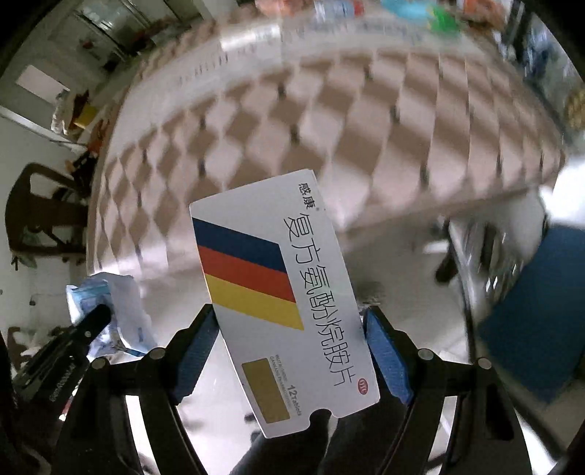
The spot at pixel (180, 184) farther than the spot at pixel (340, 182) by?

5.4 centimeters.

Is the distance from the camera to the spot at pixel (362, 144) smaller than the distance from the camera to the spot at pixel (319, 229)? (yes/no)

No.

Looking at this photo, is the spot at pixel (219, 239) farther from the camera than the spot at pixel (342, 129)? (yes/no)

No.

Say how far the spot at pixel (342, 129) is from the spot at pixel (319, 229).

16.9 centimeters.

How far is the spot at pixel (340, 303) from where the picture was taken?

11.4 centimeters.

